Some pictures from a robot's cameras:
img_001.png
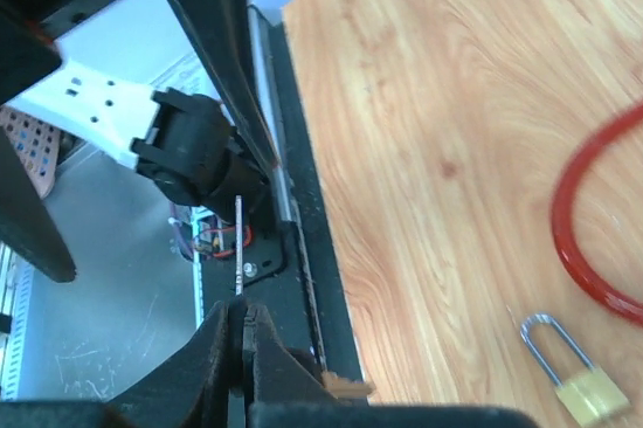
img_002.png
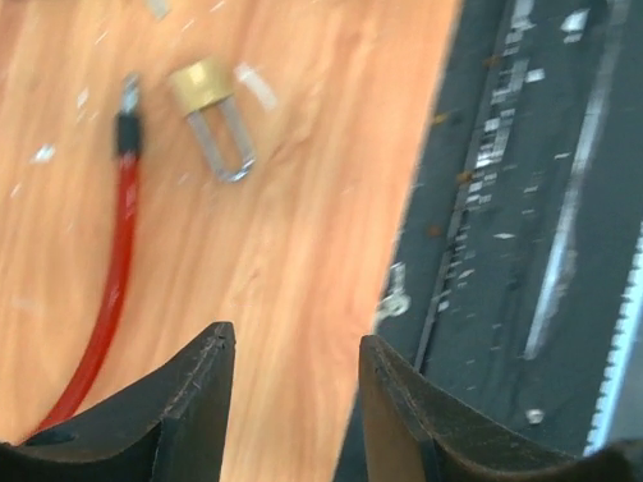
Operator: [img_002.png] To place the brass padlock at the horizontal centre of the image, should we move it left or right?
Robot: Right.
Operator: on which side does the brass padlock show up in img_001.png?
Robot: Right.
